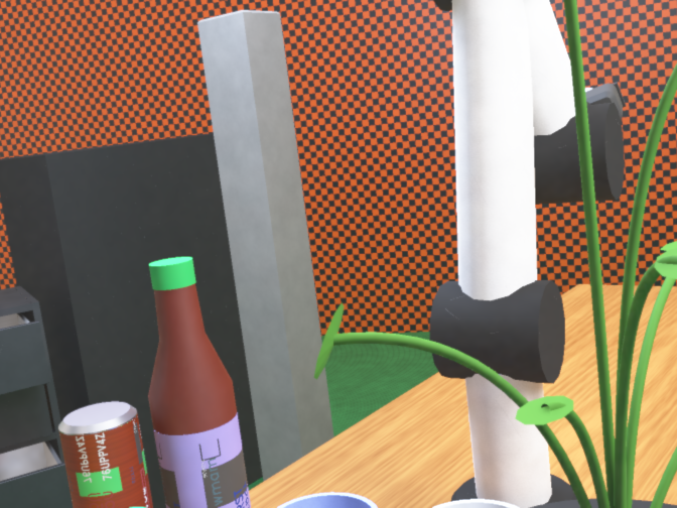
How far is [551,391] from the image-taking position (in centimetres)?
87.8

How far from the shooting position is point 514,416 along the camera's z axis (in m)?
0.552

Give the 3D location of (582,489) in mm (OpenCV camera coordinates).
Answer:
(89, 86, 299)

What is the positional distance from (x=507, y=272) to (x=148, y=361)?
1683 mm

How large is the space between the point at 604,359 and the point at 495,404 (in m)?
0.272

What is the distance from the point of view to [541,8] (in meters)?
0.558

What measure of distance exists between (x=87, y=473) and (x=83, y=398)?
1499 mm

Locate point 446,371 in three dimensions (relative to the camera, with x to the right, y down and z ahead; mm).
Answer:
(75, 81, 567)

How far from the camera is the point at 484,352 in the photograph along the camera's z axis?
1.776 ft

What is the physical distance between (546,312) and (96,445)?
0.312 metres

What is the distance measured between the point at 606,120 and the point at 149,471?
1.800m

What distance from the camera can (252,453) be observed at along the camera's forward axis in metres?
2.401

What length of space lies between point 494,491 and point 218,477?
0.630 ft

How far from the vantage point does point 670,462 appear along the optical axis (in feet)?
1.039

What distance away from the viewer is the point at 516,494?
56.1cm

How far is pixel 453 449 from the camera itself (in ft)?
2.502

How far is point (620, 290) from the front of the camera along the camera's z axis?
49.97 inches

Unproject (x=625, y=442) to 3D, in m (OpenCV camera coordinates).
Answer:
(0.101, 0.067, 0.288)
